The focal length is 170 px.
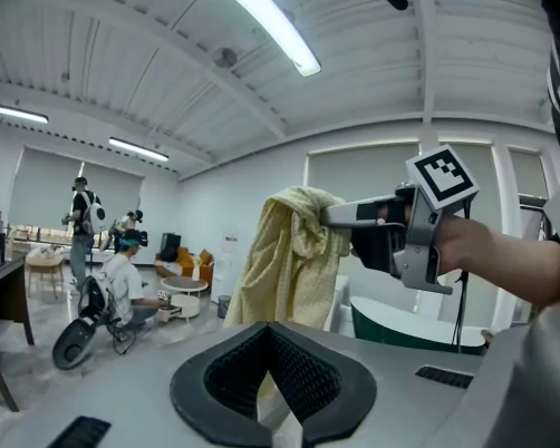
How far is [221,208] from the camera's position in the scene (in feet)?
10.75

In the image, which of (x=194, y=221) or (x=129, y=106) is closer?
(x=129, y=106)

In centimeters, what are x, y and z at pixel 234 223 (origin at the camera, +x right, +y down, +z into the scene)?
(-81.3, -1.7, 298.5)

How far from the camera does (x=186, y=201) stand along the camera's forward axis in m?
4.13

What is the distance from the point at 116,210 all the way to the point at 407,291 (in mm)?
5819

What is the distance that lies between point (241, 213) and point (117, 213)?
11.086ft

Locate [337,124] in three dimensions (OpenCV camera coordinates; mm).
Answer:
(757, -1304, 2033)

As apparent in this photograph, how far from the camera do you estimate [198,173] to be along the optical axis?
13.161 feet

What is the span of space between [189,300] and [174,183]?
12.603 feet

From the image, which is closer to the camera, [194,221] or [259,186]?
[259,186]

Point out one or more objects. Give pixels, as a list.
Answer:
- clothing (286, 263)

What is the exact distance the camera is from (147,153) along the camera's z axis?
255.6 centimetres

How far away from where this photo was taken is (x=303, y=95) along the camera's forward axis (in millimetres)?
1841

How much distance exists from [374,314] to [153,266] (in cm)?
462.9

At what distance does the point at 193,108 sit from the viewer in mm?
2069

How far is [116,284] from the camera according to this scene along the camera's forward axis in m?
0.93

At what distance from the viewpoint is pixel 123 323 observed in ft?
3.00

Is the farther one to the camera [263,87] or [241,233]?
[241,233]
